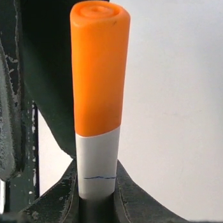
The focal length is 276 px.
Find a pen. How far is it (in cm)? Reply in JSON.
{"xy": [97, 166], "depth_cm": 8.4}
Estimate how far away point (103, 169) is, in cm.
8.6
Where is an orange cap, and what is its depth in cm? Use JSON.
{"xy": [99, 70], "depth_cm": 5.9}
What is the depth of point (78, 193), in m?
0.099
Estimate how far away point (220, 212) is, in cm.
31.3
